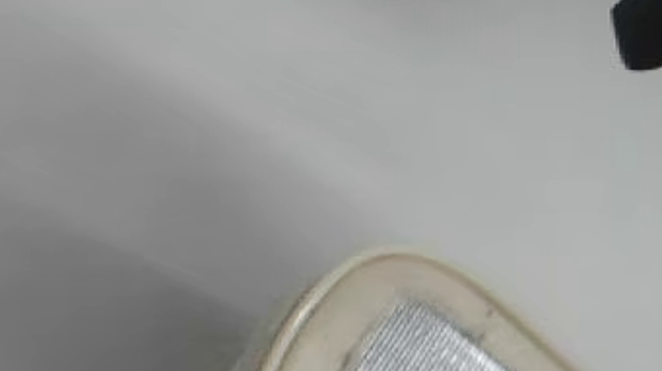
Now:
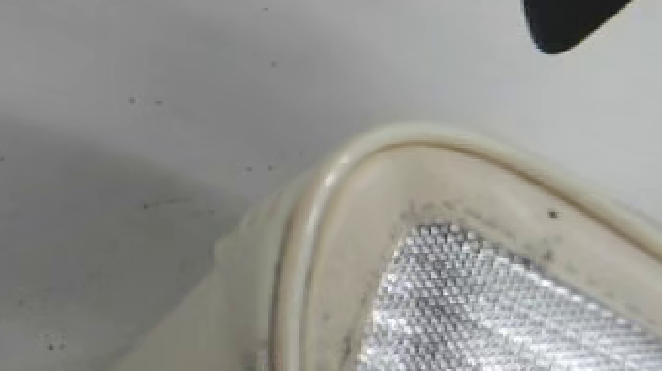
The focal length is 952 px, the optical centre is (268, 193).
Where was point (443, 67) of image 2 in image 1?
[468, 254]
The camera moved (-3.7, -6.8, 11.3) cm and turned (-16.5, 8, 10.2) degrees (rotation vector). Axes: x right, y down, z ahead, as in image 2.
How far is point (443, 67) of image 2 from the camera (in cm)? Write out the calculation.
In image 1: (468, 254)
Lens distortion: small
Without the rotation = (468, 254) rotated by (16.5, -8, -10.2) degrees = (319, -47)
Parallax in x = 319 − 443 = -124 px
Pixels from centre = 319 − 268 = 51 px
Depth = (focal length × move right − pixels from centre × move ahead) / parallax = (952 × (-3.7) − 51 × 11.3) / (-124) = (-3522.4 − 576.3) / (-124) = -4098.7 / (-124) = 33.1 cm
